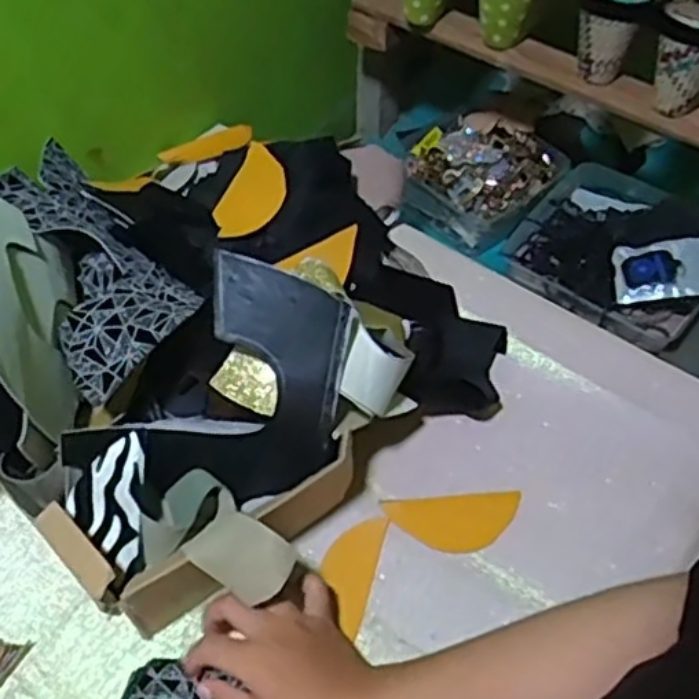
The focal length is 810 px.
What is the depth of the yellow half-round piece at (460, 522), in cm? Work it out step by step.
Endpoints: (382, 509), (521, 498)
True size ≈ 10.8 cm
Size in the image = sqrt((521 - 382)^2 + (509 - 498)^2) = 139 px
Depth = focal length * true size / size in the image = 810 * 10.8 / 139 = 62.9 cm
